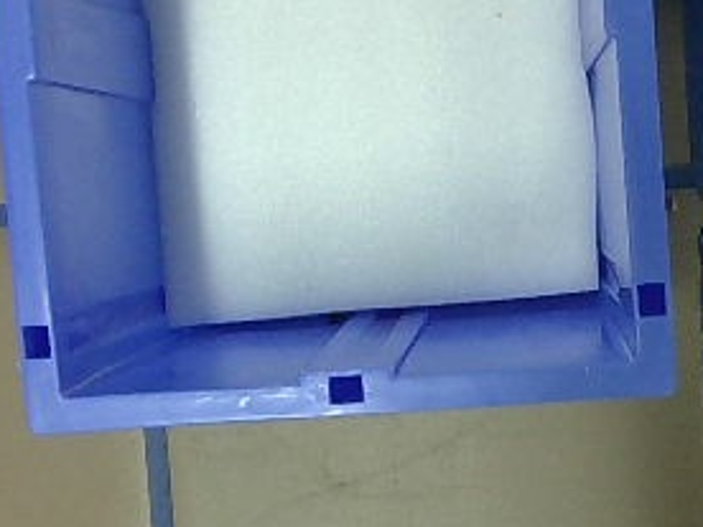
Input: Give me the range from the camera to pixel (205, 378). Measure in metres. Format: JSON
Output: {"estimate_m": 0.390}
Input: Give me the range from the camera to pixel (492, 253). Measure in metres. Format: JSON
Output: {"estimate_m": 0.447}
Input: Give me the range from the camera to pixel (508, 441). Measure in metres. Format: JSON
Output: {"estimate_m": 0.491}
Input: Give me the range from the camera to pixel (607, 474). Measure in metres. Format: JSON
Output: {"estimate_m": 0.485}
